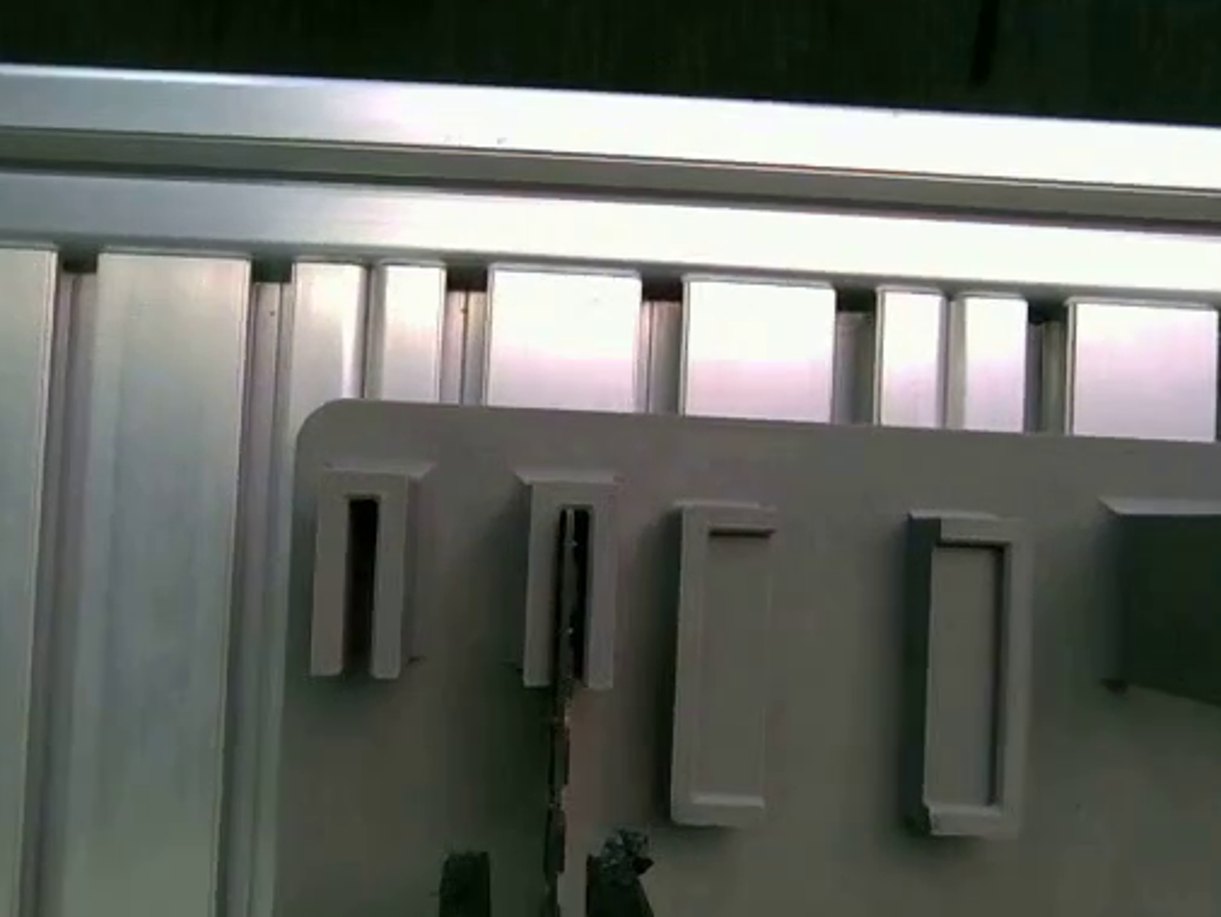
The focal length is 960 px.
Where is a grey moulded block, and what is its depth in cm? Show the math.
Position in the image: (968, 561)
Endpoints: (964, 836), (971, 515)
Size in the image = √((971 - 964)² + (836 - 515)²) = 321 px
True size ≈ 5.9 cm
Depth = focal length × true size / size in the image = 960 × 5.9 / 321 = 17.6 cm
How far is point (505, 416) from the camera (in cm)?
18.5
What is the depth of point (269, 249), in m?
0.19
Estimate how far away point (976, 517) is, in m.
0.18
